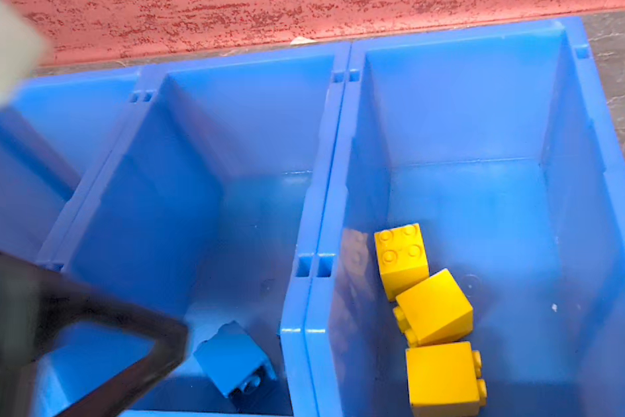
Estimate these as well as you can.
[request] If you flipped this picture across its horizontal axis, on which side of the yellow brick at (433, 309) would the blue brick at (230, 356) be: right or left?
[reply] left
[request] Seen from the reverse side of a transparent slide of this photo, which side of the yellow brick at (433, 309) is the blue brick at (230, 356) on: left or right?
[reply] right
